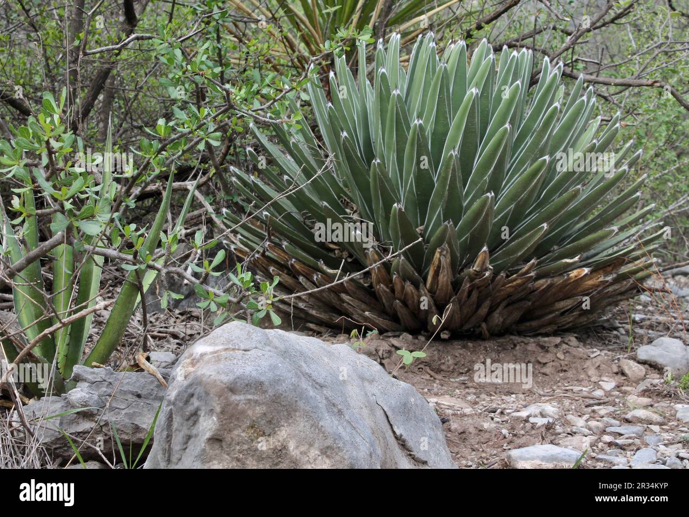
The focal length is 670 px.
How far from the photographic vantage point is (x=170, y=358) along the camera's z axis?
321cm

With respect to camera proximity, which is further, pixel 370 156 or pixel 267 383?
pixel 370 156

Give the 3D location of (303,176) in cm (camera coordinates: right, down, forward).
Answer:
(-24, -48, 397)

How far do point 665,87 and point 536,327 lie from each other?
86.8 inches

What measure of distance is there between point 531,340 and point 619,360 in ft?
1.57

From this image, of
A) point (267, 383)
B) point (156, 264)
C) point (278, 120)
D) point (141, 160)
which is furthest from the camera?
point (141, 160)

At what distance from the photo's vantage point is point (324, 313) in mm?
3889

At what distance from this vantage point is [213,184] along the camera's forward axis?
5112mm

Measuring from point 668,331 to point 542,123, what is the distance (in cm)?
186

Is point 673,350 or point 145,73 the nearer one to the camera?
point 673,350

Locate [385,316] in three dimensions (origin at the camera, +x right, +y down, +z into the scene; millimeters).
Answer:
(230, 325, 3746)

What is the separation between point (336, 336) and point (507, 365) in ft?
3.21

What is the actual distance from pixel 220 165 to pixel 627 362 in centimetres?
297

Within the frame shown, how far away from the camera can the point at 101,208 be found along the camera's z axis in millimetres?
2343

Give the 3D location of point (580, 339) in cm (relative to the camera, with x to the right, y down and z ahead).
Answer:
(147, 51, 418)

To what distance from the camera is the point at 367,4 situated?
567cm

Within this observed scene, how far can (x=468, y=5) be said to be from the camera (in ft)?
20.3

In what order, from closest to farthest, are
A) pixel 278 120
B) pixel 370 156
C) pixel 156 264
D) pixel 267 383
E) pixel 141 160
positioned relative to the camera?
1. pixel 267 383
2. pixel 156 264
3. pixel 278 120
4. pixel 370 156
5. pixel 141 160

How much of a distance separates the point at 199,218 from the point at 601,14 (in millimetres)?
3489

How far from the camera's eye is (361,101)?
3920mm

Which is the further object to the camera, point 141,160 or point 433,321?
point 141,160

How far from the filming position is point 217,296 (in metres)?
2.60

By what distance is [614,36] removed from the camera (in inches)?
350
